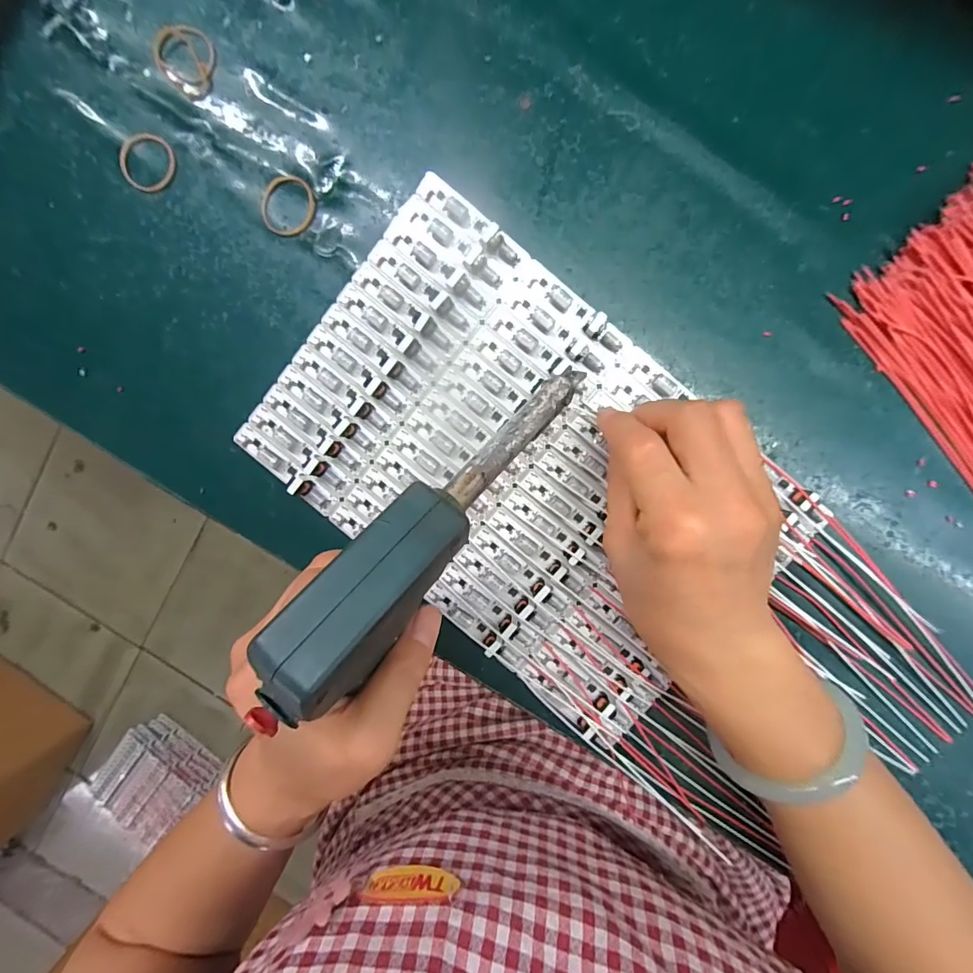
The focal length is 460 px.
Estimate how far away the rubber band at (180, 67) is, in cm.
25.6
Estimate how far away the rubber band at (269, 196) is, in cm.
26.4
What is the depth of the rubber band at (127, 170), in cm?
26.6
